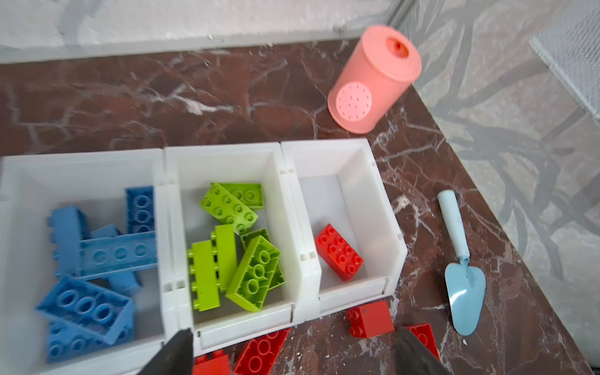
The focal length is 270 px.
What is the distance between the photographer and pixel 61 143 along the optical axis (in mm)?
308

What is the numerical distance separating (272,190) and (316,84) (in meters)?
0.24

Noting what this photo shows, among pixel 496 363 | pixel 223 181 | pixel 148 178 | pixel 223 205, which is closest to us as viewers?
pixel 148 178

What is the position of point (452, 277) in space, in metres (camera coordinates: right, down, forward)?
(0.213, 0.118, 0.384)

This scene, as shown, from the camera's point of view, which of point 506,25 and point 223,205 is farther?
point 506,25

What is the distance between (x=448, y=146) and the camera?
53.0 cm

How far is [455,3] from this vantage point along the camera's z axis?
526 millimetres

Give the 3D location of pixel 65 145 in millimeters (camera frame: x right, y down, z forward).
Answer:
(-272, -46, 308)

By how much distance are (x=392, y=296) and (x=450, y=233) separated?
141 millimetres

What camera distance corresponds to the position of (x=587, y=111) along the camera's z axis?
1.064 feet

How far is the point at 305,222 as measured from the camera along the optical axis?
0.28 m

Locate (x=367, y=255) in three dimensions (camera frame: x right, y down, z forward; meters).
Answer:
(0.089, 0.084, 0.360)

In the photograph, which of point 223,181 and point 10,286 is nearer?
point 10,286

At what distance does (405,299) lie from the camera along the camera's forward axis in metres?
0.37

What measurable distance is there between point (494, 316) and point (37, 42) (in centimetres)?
74.0

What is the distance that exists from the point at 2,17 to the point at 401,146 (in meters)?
0.58

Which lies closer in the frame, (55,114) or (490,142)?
(55,114)

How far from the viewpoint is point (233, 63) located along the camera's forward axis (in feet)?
1.44

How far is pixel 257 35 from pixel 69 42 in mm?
278

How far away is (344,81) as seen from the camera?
1.356 feet

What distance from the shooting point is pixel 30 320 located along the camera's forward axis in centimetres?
20.8

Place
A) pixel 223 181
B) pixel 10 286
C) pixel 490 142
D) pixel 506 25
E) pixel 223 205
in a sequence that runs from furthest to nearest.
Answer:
pixel 490 142 → pixel 506 25 → pixel 223 181 → pixel 223 205 → pixel 10 286

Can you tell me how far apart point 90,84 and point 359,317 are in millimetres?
432
